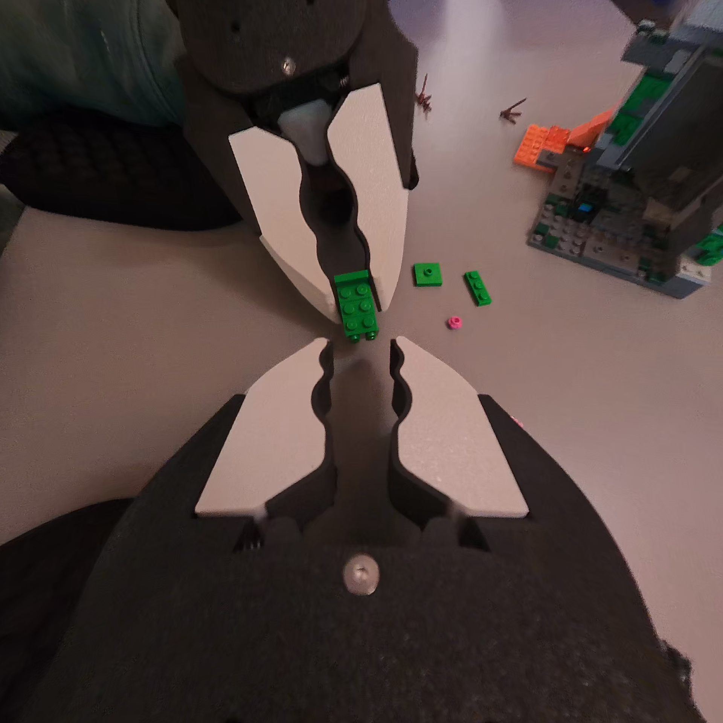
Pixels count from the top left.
How far back from the lens is the green narrow plate @ column 478, row 288?
about 183 mm
Of the two, the spot at column 42, row 615 and the green square plate @ column 427, row 275, which one is farther back?
the green square plate @ column 427, row 275
Compare the depth of the spot at column 342, row 167 and the pink stud @ column 455, row 322. Which is farther?
the pink stud @ column 455, row 322
Depth reading at the spot at column 418, row 68?
about 294 mm
